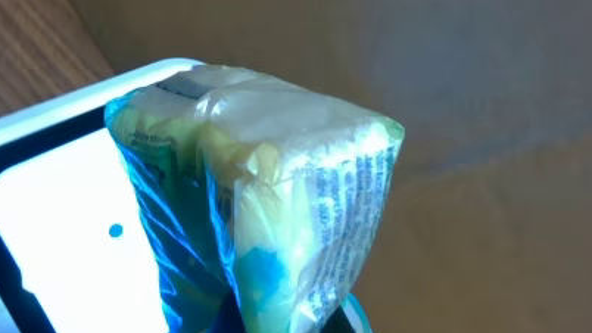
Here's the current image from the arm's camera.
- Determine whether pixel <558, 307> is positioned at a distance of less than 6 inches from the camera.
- no
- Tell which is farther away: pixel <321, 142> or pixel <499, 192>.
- pixel <499, 192>
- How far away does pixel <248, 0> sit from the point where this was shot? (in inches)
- 8 inches
